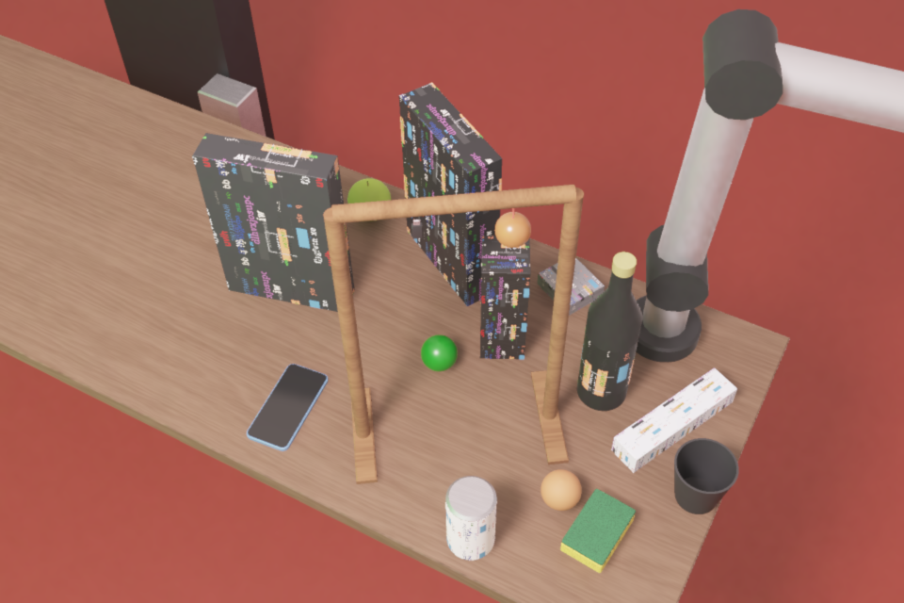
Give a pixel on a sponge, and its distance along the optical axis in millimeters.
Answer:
(598,530), 1447 millimeters

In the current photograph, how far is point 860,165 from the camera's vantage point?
3205 millimetres

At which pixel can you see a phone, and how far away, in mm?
(287,407), 1602 mm

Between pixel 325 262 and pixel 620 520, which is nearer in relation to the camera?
pixel 620 520

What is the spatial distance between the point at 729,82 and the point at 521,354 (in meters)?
0.58

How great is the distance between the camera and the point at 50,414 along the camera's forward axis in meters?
2.67

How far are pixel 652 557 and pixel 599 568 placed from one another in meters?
0.08

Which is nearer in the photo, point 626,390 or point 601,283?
point 626,390

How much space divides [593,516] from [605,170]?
1893mm

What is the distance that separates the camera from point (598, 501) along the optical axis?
1475 millimetres

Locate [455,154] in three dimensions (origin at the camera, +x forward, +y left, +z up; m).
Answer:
(1.521, -0.005, 0.211)

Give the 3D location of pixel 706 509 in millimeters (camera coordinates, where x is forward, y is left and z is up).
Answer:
(1475, -353, -288)

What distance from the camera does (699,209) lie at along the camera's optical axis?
1.42 meters

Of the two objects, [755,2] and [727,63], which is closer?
[727,63]

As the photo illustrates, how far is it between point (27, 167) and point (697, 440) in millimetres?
1289

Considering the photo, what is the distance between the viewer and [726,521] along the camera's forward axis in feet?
8.10

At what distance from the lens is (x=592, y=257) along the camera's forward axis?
2983 mm

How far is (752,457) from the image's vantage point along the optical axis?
2576 mm

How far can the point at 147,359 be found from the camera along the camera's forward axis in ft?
5.48
